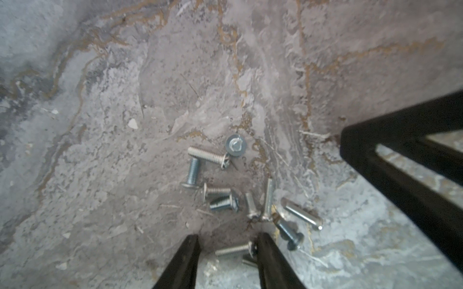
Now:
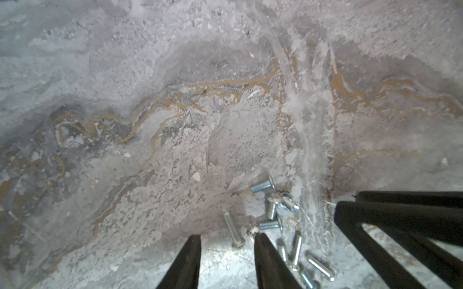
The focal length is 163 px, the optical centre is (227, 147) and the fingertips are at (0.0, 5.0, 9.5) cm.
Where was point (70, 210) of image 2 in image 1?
[13, 179]
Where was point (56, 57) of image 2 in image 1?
out of view
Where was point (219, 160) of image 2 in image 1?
[155, 100]
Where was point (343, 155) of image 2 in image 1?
[317, 66]
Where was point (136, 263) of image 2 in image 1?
[87, 228]
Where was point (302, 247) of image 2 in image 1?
[276, 193]
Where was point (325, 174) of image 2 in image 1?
[295, 96]
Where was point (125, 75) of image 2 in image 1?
[35, 21]
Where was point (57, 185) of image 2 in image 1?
out of view
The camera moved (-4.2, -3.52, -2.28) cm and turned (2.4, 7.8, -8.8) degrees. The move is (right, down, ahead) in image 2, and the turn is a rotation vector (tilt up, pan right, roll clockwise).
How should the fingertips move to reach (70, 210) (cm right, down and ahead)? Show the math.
Same point in image 1: (13, 179)
Lens distortion: small
Corrected for the turn = (13, 179) rotated by (-2.4, -7.8, 8.8) degrees = (-67, 151)
Shift in x = -67 − 70 = -137 px
Pixels from centre = -67 − 227 = -294 px
Depth = (focal length × move right − pixels from centre × move ahead) / shift = (163 × (-4.2) − (-294) × (-2.28)) / (-137) = (-684.6 − 670.32) / (-137) = -1354.92 / (-137) = 9.9 cm
Right of the camera ≈ -9.6 cm
Down from the camera ≈ 3.6 cm
From the fingertips = (right, down, depth) − fingertips = (-9.6, 3.6, 9.9) − (0.0, 5.0, 9.5) = (-9.6, -1.4, 0.4) cm
Would the fingertips close on that exact spot? no
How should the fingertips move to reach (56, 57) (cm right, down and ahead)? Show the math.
Same point in image 1: out of view, so can't triangulate
Depth ≈ 9.4 cm
Right of the camera ≈ -9.9 cm
Down from the camera ≈ -4.9 cm
From the fingertips = (right, down, depth) − fingertips = (-9.9, -4.9, 9.4) − (0.0, 5.0, 9.5) = (-9.9, -9.9, -0.1) cm
Would the fingertips close on that exact spot? no
